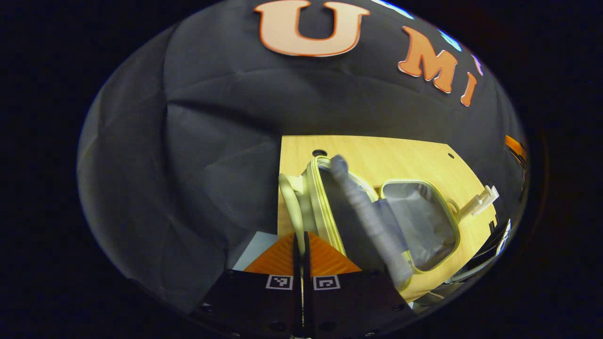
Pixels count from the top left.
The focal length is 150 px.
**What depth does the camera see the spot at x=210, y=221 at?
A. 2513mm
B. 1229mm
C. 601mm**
C. 601mm

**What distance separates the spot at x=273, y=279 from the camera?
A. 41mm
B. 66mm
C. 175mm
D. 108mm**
B. 66mm

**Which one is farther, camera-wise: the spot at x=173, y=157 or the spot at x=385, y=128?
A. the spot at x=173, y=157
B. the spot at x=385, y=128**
B. the spot at x=385, y=128

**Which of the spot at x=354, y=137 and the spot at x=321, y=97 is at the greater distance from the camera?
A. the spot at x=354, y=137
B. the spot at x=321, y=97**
A. the spot at x=354, y=137

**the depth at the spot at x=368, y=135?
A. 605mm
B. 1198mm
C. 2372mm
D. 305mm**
A. 605mm

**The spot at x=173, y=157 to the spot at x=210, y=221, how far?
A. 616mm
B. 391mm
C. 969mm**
B. 391mm

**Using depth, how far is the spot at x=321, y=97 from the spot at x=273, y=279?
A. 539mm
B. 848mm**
A. 539mm

